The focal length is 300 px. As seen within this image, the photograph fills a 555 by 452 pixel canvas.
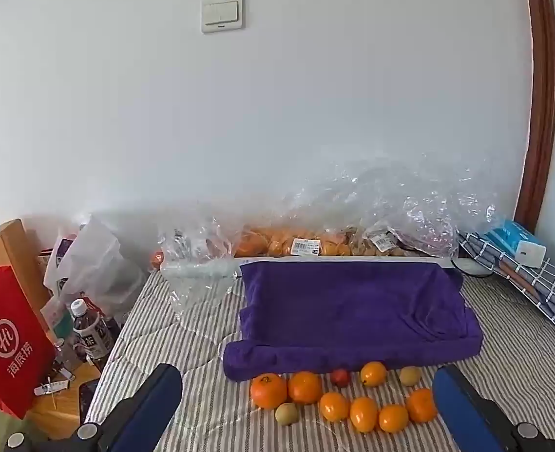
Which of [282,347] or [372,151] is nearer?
[282,347]

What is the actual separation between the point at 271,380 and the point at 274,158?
1.506ft

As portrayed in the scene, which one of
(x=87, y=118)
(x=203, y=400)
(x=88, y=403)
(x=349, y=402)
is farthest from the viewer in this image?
(x=87, y=118)

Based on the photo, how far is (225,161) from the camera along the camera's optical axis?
2.093 feet

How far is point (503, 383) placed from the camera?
28.0 centimetres

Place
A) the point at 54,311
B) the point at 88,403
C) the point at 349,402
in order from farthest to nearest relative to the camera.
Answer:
the point at 54,311
the point at 88,403
the point at 349,402

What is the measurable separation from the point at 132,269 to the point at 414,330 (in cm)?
60.8

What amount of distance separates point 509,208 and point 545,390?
1.929 ft

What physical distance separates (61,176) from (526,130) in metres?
1.24

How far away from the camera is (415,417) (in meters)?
0.25

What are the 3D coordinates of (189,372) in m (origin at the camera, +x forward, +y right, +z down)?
(0.356, -0.124, 0.191)

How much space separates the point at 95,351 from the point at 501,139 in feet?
3.42

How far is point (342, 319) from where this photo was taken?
42.9 centimetres

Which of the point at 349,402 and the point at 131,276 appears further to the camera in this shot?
the point at 131,276

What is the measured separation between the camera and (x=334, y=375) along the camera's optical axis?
0.32 m

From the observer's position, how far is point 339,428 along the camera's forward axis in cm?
26.6

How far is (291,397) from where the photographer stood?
30.0cm

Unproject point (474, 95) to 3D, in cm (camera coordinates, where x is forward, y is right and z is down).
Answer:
(56.6, 45.7, -34.4)

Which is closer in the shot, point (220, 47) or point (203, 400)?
point (203, 400)

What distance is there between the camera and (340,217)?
0.64m

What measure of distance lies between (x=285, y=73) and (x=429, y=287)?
1.654 ft

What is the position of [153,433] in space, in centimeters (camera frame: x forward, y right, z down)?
(7.4, -4.3, 6.4)

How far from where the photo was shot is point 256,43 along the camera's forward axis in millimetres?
544
